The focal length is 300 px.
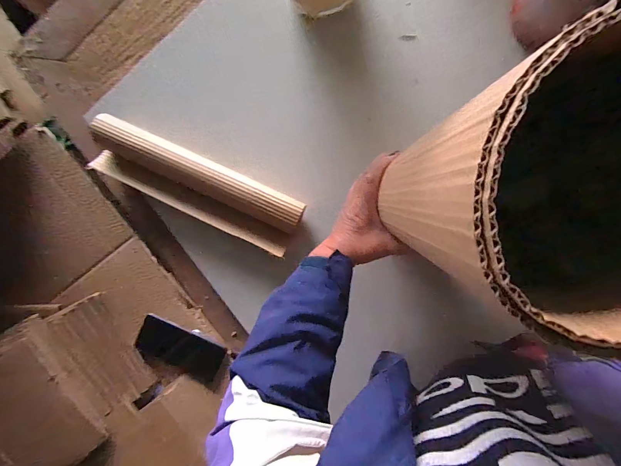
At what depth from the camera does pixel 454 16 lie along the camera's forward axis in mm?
504

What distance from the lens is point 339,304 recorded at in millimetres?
381

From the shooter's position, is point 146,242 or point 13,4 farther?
point 13,4

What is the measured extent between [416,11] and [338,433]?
597mm

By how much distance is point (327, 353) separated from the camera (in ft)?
1.170

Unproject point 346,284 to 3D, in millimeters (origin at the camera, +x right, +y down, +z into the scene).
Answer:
(46, 66, 389)

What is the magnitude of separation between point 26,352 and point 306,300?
0.338 meters

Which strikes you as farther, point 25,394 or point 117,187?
point 117,187

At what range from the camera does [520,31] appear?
478 millimetres

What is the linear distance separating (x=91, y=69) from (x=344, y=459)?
2.446ft

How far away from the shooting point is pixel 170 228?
0.589 meters

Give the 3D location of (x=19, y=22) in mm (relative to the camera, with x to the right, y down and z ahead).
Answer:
(-812, -587, 846)

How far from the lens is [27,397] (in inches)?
14.88

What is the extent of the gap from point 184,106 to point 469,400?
603 millimetres

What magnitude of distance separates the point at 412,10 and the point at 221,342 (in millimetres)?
673

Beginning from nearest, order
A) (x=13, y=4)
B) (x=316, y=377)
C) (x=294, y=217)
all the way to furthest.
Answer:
(x=316, y=377), (x=294, y=217), (x=13, y=4)

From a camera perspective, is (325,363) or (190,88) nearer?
(325,363)

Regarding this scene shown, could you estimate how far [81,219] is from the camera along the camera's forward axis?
0.535 meters

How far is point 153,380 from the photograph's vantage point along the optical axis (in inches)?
22.93

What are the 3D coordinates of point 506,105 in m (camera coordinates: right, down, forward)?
(0.068, -0.044, 0.105)

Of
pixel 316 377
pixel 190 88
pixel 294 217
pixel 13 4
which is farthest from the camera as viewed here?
pixel 13 4

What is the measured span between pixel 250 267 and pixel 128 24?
0.522 metres

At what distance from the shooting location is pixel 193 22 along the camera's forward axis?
21.74 inches
